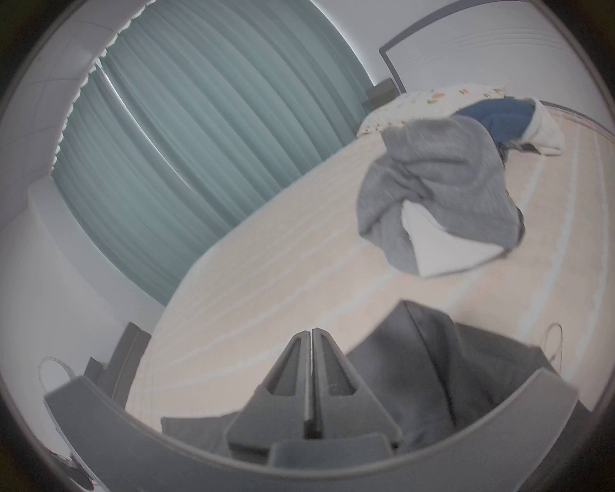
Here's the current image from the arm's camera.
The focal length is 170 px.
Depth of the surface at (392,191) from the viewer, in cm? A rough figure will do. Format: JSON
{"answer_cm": 21}

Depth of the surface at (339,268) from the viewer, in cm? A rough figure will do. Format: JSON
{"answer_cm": 26}

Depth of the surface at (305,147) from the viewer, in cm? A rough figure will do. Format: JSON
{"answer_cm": 120}

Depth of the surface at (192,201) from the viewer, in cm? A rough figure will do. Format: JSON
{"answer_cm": 125}

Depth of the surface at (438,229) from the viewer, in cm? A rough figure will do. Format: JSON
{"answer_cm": 15}

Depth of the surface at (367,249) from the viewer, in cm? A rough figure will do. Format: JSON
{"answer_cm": 26}

